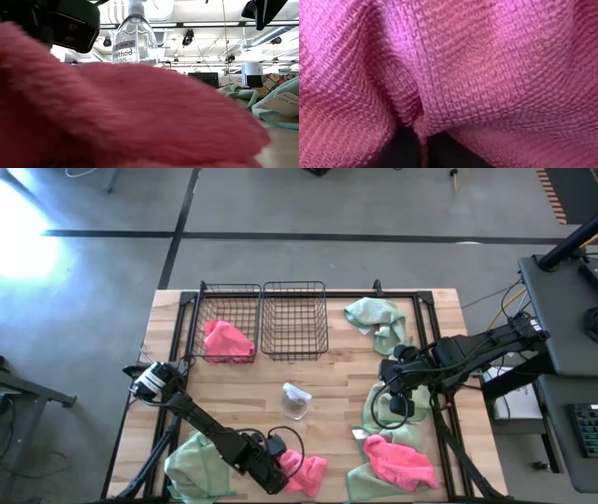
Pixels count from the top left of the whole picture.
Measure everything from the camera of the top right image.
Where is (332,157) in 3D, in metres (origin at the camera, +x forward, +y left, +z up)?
(0.087, 0.029, -0.018)

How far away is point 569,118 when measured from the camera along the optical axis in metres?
0.11

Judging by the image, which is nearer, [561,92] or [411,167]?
[411,167]

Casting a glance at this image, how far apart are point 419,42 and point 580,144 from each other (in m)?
0.06

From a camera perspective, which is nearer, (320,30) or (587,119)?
(320,30)

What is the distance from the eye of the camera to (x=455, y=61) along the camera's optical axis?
9.3cm

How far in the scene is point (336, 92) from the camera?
0.282 feet

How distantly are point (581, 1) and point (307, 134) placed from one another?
8.0 centimetres

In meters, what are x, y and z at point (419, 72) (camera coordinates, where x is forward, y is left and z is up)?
(0.091, 0.008, 0.003)

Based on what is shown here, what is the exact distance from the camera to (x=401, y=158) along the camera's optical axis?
8.3 centimetres

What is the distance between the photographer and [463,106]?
0.315ft

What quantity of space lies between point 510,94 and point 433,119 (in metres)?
0.02

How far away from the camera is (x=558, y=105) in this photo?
0.349 ft

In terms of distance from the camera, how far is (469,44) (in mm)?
94

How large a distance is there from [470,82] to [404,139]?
0.91 inches

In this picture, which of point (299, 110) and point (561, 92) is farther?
point (561, 92)

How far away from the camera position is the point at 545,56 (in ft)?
0.32
